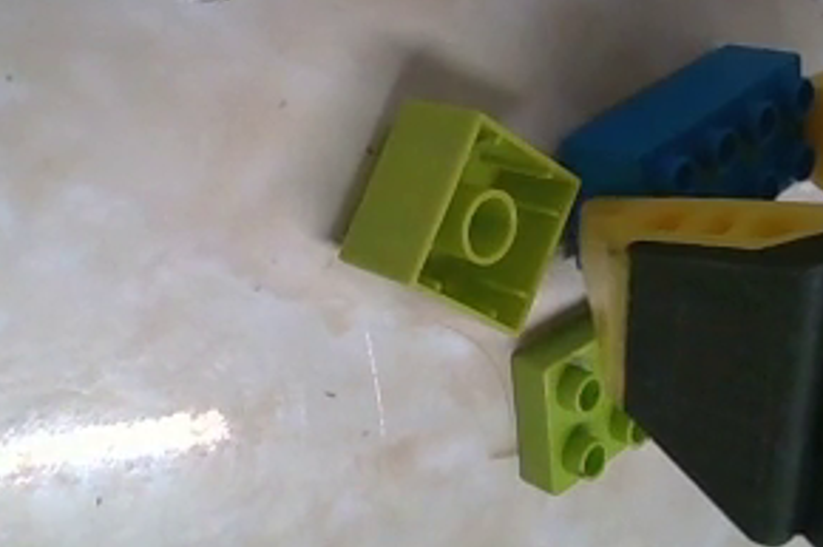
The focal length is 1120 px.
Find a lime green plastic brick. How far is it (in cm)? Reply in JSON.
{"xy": [464, 205], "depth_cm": 19.3}
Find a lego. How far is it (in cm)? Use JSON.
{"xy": [716, 131], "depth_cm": 22.9}
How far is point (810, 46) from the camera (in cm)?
29.5
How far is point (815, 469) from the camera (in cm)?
18.1
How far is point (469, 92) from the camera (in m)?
0.216
